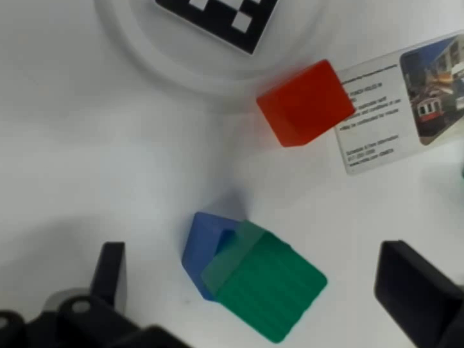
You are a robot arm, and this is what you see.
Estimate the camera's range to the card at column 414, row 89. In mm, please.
249mm

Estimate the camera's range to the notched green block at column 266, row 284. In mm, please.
156mm

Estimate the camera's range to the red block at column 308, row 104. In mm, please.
214mm

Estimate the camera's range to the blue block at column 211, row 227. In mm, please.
205mm

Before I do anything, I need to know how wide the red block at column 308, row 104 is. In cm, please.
4cm

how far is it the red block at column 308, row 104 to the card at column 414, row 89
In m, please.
0.08m

